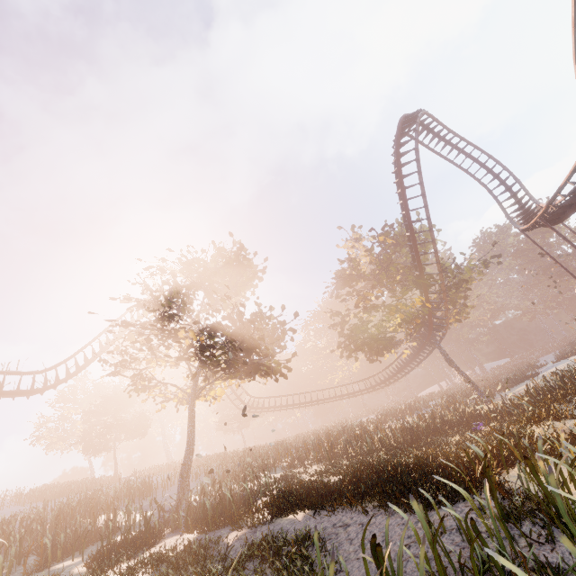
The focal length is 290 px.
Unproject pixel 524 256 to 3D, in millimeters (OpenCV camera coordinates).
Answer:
(55115, -7244, 67188)

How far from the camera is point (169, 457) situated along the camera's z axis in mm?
49812

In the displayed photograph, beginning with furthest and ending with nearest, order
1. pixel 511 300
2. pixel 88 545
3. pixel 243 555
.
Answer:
pixel 511 300, pixel 88 545, pixel 243 555

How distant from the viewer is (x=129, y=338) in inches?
594

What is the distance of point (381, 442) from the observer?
1684 cm

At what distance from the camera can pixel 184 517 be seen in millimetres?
12375

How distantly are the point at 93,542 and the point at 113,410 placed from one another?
32.0 metres

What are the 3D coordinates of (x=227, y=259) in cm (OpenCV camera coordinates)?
(-423, -197, 2005)

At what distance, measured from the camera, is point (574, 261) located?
60750 mm

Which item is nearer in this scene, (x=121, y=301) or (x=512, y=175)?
(x=121, y=301)

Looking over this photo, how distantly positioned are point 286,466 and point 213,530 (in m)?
10.2

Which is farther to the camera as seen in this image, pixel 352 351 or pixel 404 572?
pixel 352 351

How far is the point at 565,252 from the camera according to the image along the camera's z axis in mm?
66500

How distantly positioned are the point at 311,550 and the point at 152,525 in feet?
36.7

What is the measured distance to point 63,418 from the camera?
46625 mm

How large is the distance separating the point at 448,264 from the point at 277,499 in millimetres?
25881

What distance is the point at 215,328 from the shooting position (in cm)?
1554

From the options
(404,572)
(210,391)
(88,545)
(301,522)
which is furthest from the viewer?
(210,391)

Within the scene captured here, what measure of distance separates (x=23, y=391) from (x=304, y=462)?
839 inches

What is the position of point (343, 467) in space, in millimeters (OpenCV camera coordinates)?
(2875, 9327, 14961)

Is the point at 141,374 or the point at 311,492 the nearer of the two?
the point at 311,492

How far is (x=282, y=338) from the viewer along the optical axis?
19.3 metres

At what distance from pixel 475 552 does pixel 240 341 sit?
14.0 meters
